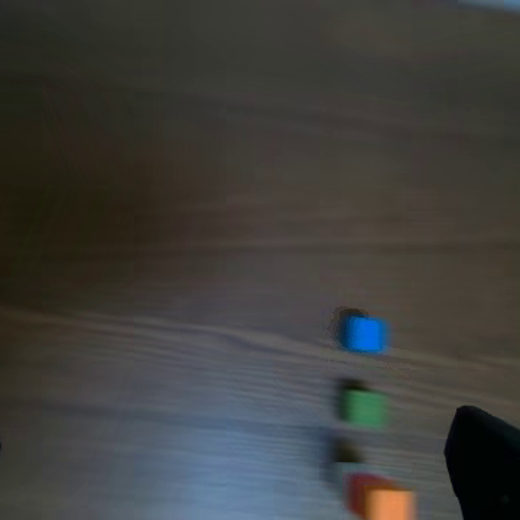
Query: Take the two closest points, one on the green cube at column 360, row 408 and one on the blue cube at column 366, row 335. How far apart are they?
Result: 32 mm
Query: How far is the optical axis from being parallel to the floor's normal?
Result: 18°
